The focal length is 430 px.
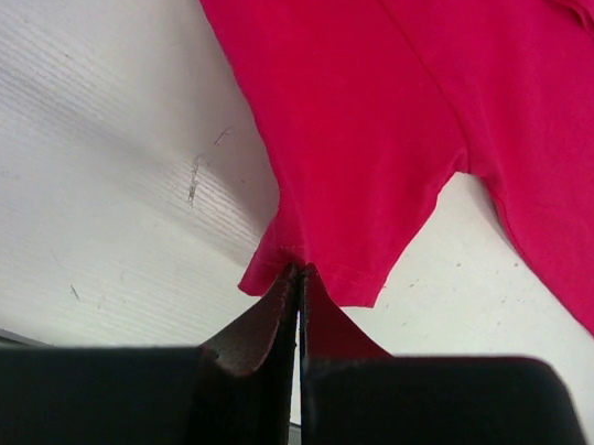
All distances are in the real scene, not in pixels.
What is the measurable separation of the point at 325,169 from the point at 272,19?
0.078 meters

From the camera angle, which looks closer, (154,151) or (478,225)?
(154,151)

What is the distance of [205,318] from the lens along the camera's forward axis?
25.6 centimetres

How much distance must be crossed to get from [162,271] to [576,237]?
0.949 feet

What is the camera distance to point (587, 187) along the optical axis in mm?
287

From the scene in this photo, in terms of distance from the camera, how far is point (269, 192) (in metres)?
0.233

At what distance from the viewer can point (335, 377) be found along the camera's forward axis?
3.3 cm

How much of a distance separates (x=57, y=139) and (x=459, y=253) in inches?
9.49

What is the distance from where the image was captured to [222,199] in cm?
22.8

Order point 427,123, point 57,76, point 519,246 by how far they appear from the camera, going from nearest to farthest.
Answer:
1. point 57,76
2. point 427,123
3. point 519,246

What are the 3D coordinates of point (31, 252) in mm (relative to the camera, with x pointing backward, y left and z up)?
(-216, 130, -15)

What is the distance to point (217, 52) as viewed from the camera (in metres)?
0.197

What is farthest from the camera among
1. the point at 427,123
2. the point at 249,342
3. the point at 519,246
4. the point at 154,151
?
the point at 519,246

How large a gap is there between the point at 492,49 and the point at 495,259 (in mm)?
144

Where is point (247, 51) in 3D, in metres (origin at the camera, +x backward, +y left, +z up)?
(-0.192, 0.022, 0.077)

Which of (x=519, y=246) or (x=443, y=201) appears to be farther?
(x=519, y=246)

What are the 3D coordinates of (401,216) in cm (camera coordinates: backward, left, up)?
(-25.4, -6.3, 0.4)

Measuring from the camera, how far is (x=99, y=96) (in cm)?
19.3

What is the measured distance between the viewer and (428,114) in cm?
23.2

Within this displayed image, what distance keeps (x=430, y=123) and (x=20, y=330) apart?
24.6cm

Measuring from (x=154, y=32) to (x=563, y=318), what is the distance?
36.3 cm

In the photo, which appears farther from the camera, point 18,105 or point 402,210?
point 402,210

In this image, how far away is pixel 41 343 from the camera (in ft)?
0.778
